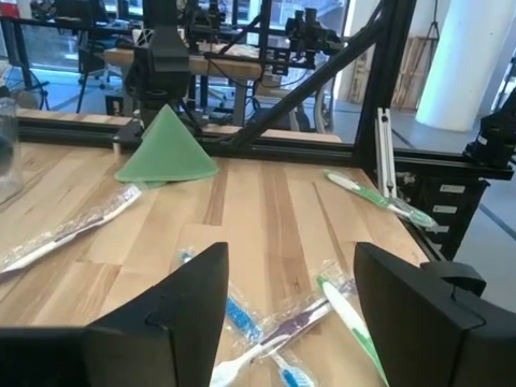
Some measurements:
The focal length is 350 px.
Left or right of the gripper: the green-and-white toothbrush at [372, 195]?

That's right.

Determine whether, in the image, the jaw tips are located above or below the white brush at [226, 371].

In the image, the jaw tips are above the white brush at [226, 371].

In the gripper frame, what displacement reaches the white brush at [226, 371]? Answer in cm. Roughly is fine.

You'd move 4 cm left, 13 cm down and 7 cm forward.

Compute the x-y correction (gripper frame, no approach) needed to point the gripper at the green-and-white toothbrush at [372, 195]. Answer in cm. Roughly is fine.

It's 14 cm right and 11 cm down.

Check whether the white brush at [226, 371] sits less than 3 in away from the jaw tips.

no

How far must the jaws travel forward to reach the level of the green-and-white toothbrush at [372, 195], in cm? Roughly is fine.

Something like 37 cm.

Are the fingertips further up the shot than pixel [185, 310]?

Yes.

